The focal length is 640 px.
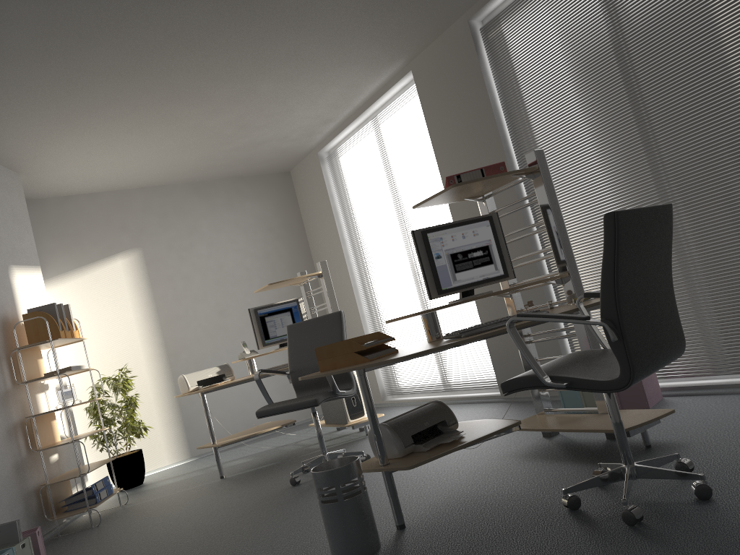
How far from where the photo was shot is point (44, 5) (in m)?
3.45

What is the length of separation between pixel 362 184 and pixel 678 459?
4881 millimetres

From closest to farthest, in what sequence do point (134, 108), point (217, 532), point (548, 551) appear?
point (548, 551) < point (217, 532) < point (134, 108)

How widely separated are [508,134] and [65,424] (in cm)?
431

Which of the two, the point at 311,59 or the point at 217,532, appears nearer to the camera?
the point at 217,532

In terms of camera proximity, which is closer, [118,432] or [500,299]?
[500,299]

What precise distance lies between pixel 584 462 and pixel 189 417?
4822 mm

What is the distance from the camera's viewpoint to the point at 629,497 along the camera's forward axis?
2447 mm

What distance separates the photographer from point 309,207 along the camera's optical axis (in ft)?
25.2

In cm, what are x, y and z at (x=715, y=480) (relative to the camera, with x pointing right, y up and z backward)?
(129, -76, -239)

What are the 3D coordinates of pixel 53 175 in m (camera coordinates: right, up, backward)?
(-2.95, 0.95, -5.97)

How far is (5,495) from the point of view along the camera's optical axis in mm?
4265

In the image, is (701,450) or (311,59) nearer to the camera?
(701,450)

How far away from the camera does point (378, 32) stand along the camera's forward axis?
4.80 metres

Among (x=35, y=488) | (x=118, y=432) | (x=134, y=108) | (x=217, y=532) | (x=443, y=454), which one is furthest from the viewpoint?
(x=118, y=432)

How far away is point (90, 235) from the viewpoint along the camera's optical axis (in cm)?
669

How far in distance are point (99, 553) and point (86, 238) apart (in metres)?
3.80

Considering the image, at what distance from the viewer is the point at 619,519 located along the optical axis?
2.26 meters

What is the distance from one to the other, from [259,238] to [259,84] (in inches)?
105

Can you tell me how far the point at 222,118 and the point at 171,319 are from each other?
2.39 metres

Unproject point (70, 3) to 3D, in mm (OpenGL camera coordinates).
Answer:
(-1629, 1491, -3484)

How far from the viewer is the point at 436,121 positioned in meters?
5.38

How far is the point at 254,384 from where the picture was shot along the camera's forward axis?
722cm
